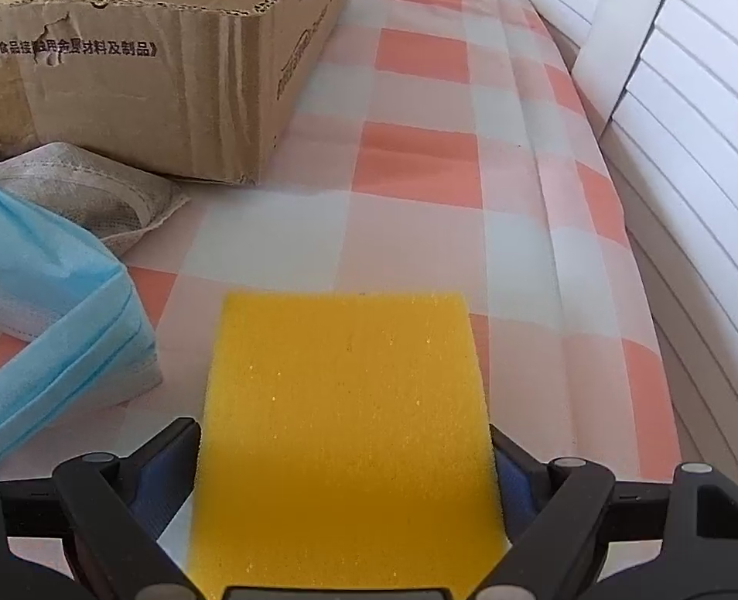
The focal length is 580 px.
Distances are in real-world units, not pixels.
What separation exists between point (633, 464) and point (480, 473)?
0.079 metres

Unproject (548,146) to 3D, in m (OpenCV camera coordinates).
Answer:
(0.091, -0.077, 0.275)

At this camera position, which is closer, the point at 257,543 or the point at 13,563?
the point at 13,563

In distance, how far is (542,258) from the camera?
0.222 metres

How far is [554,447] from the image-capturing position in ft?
0.555

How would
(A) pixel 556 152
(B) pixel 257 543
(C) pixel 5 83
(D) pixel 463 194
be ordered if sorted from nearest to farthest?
(B) pixel 257 543 → (C) pixel 5 83 → (D) pixel 463 194 → (A) pixel 556 152

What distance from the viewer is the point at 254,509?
0.377 feet

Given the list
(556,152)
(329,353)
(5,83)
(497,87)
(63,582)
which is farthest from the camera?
(497,87)

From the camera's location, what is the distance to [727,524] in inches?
3.03

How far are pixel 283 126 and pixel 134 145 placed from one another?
0.066 meters

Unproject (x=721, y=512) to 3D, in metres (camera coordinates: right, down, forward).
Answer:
(0.060, 0.036, 0.079)

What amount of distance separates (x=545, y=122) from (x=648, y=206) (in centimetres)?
9.6

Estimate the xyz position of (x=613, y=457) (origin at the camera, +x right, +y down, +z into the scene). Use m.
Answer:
(0.079, 0.051, 0.170)

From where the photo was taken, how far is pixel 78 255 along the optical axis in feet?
0.431

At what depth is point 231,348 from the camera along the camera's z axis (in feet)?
0.449

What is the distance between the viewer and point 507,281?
0.692 feet

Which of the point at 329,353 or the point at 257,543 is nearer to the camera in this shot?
the point at 257,543

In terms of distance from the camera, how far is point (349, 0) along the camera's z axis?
357mm

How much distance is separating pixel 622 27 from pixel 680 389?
9.03 inches

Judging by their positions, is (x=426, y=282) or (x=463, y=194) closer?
(x=426, y=282)

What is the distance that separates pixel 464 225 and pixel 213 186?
0.334ft

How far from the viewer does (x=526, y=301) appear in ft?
0.676

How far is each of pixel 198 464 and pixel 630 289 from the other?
0.596 ft
